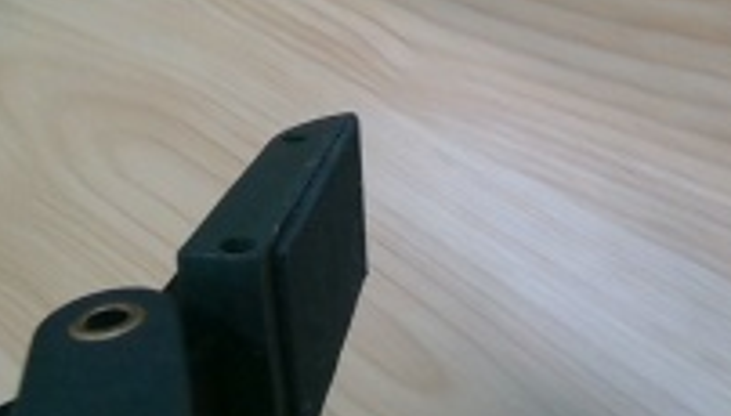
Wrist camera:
(1) how far away is the surface at x=218, y=226 from the camera in this shot
Solution: about 79 mm
(2) What's the additional depth of the surface at x=653, y=27 compared with the surface at x=255, y=381?
Solution: about 110 mm
(3) Compute the depth of the surface at x=182, y=77 in camera coordinates.
Solution: about 208 mm
(4) How far is the surface at x=59, y=9 from me, looking through this camera?
Solution: about 235 mm
(5) What's the depth of the surface at x=693, y=283 in this frame?
Solution: about 146 mm
(6) Is it more than 400 mm from the camera to the surface at x=385, y=34?
Solution: no
(7) Judging from the image, how far is the surface at x=182, y=77 from the surface at x=653, y=27?
Solution: about 119 mm
